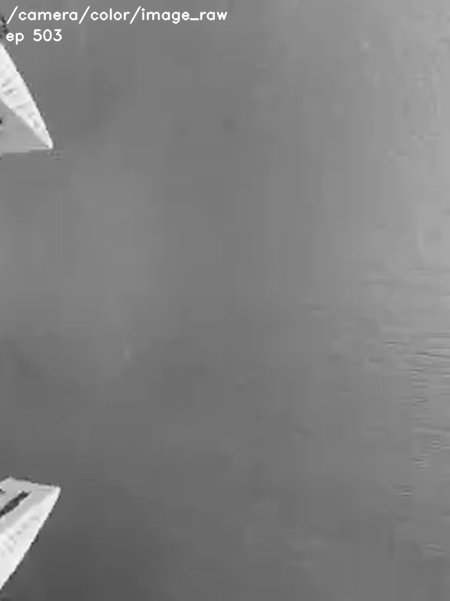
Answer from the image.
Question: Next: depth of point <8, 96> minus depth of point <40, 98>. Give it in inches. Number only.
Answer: -2.3

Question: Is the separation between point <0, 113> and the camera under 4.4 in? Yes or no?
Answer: No

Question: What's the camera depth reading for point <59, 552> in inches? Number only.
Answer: 11.1

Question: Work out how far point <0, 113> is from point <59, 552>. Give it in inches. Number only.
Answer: 11.0

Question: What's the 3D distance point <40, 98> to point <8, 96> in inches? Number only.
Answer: 2.5

